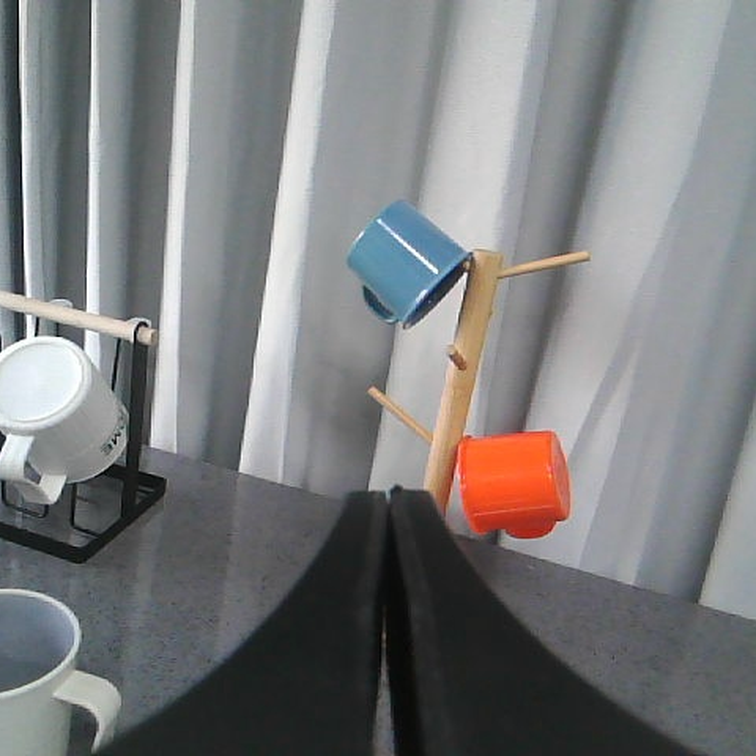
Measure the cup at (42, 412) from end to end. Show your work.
Real size ~ 11.3 cm
Endpoints: (2, 352), (86, 478)
Size in the image = sqrt((86 - 2)**2 + (478 - 352)**2) = 151 px
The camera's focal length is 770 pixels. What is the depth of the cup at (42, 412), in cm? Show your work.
Distance from the camera = focal length * real size / size in the image = 770 * 11.3 / 151 = 57.6 cm
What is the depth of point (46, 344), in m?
0.567
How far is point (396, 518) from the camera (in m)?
0.101
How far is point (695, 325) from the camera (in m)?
0.633
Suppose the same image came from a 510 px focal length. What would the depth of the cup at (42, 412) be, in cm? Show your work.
Distance from the camera = focal length * real size / size in the image = 510 * 11.3 / 151 = 38.2 cm
